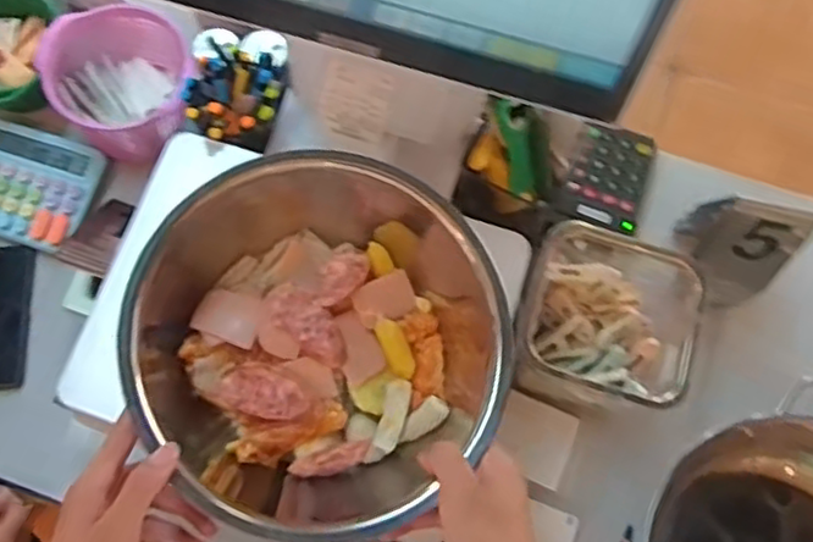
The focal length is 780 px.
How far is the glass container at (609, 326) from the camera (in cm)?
78.7
